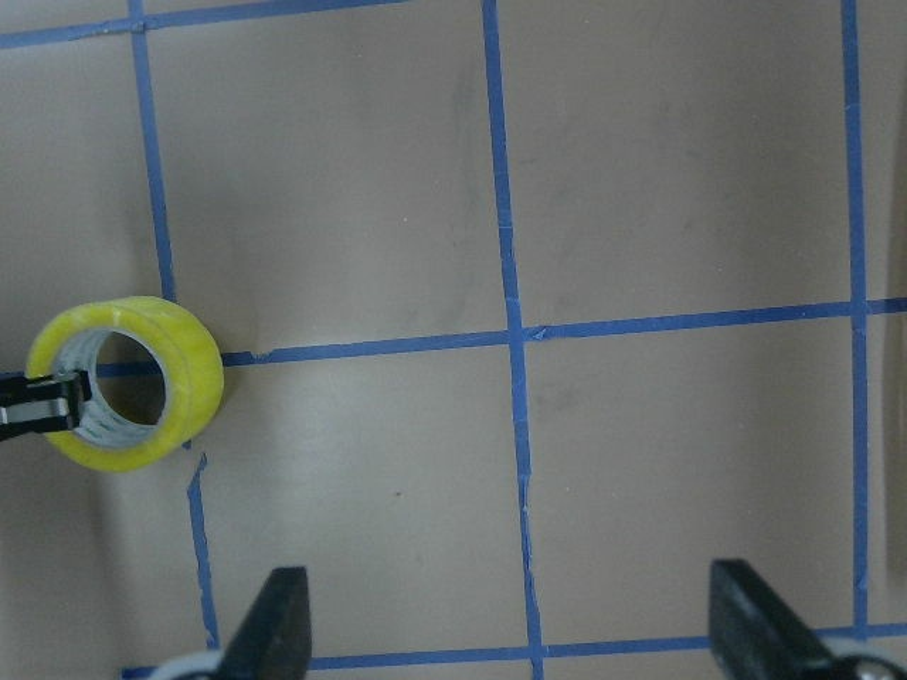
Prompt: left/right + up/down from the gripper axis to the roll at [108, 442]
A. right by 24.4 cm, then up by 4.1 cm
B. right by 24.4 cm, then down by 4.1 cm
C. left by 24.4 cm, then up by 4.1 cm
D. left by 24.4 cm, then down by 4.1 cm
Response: D

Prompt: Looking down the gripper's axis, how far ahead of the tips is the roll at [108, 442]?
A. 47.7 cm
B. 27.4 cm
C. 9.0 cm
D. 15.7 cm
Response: B

